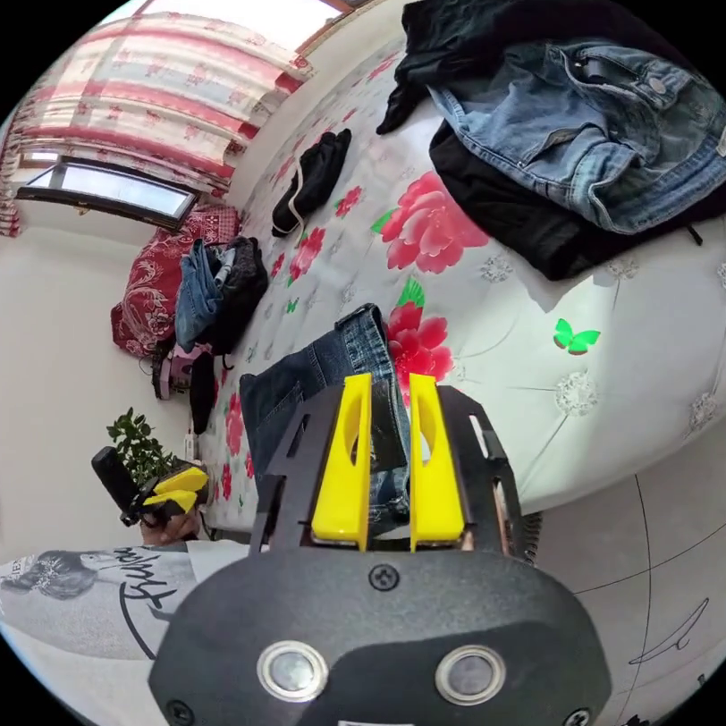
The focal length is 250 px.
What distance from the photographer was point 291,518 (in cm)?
6.0

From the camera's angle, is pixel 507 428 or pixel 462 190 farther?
pixel 462 190

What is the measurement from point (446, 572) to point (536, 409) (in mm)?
213

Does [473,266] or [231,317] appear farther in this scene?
[231,317]

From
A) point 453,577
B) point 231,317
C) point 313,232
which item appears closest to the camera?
point 453,577

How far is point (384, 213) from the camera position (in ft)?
1.434

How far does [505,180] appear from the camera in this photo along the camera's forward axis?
231mm

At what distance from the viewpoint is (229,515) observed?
765 millimetres

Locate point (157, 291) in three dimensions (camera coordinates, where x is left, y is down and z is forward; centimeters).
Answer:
(120.3, -44.2, 116.6)

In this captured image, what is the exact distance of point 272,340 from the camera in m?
0.684

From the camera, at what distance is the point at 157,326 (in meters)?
1.167

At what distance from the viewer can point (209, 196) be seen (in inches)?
61.39

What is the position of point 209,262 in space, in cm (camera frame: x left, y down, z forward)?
(58.7, -39.1, 82.6)

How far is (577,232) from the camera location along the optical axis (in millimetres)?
170

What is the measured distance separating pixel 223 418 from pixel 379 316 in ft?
3.013

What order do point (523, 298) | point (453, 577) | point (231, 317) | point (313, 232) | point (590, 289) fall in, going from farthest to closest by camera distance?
1. point (231, 317)
2. point (313, 232)
3. point (523, 298)
4. point (590, 289)
5. point (453, 577)

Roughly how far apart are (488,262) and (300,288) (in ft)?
1.565

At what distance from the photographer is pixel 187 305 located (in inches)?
31.56

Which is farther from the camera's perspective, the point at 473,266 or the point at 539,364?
the point at 473,266

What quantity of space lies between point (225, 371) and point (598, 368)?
46.96 inches

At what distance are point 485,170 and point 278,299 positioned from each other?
630 millimetres

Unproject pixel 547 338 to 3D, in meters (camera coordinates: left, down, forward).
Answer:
(-0.177, -0.027, 0.202)

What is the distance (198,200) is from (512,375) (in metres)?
2.505
